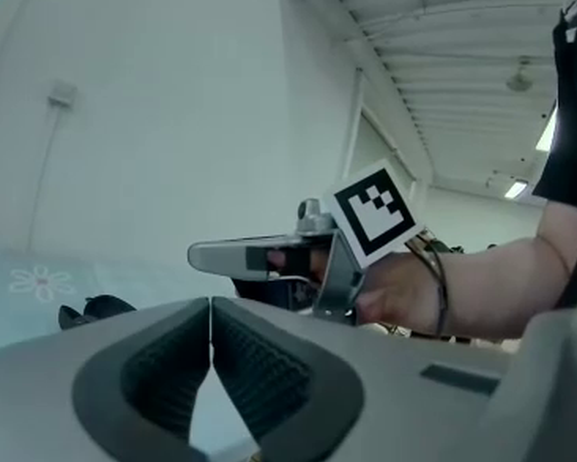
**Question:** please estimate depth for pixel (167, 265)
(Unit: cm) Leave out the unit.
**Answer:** 102.9

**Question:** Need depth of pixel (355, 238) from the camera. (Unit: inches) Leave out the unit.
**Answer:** 7.1

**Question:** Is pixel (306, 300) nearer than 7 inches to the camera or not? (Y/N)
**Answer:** N.

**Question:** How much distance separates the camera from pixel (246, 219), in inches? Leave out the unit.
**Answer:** 52.3

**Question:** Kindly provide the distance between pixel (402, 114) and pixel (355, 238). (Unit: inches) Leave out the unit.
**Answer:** 127.4

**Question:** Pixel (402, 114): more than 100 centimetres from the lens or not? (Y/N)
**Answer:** Y.

